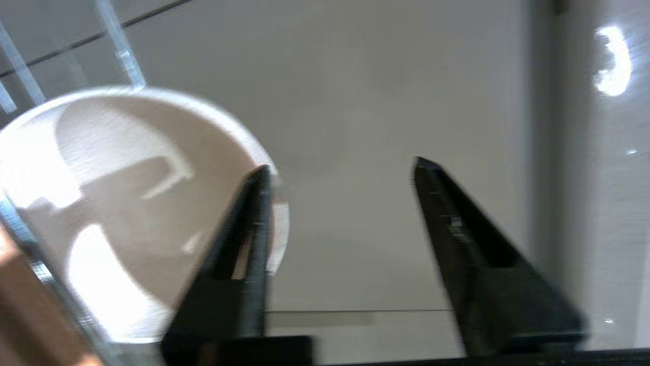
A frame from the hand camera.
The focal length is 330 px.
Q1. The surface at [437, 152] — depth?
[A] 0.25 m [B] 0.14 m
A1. A

